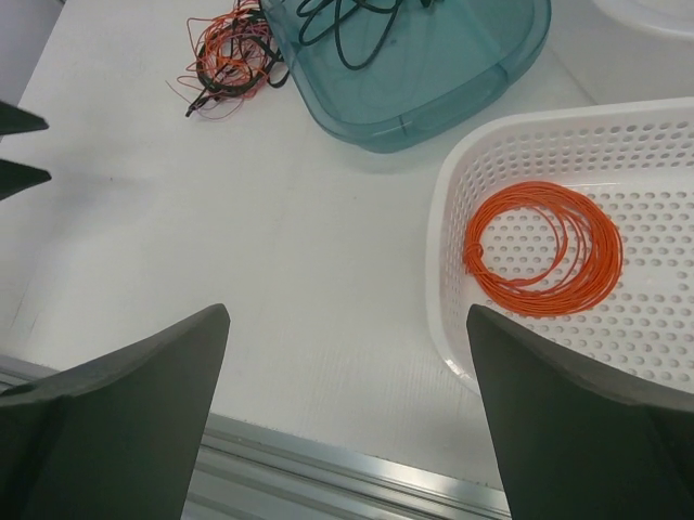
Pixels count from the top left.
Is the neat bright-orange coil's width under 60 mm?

no

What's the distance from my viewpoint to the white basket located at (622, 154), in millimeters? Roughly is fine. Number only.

372

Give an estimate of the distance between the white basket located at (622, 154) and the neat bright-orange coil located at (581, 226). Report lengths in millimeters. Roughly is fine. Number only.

71

